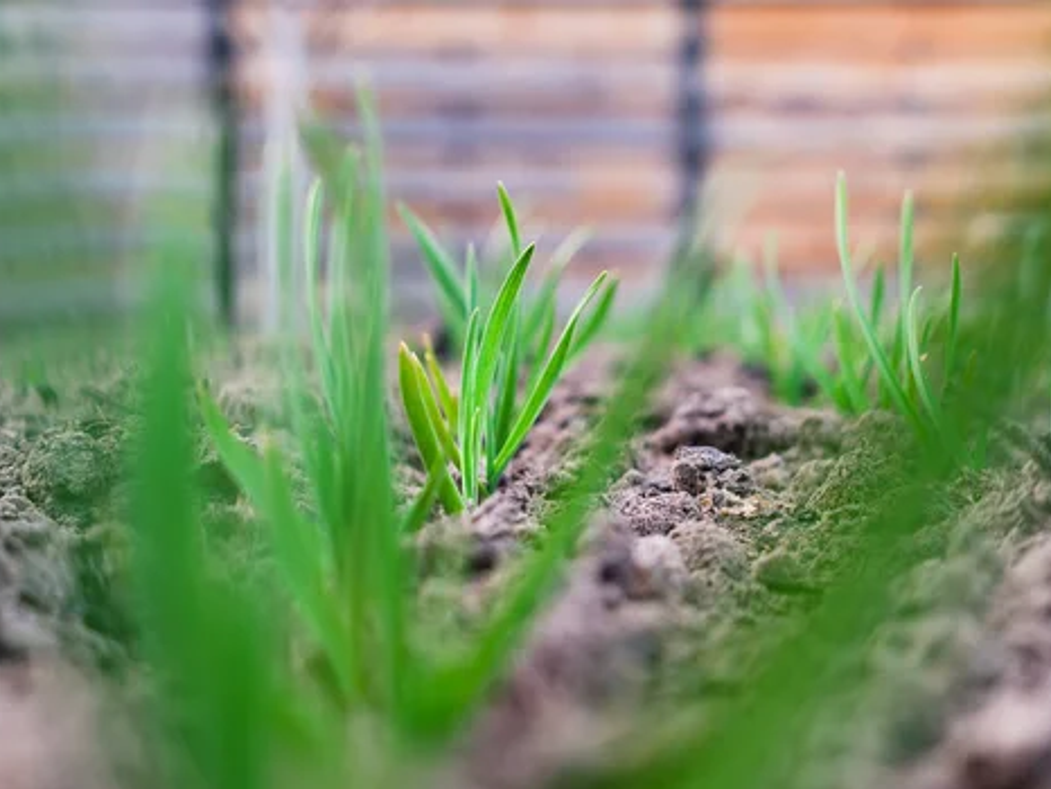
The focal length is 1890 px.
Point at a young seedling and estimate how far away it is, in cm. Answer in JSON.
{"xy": [907, 334], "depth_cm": 70.8}
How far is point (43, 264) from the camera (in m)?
0.512
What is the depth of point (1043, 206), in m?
0.494
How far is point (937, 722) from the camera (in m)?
0.488
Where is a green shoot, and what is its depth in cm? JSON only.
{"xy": [867, 323], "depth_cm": 73.3}
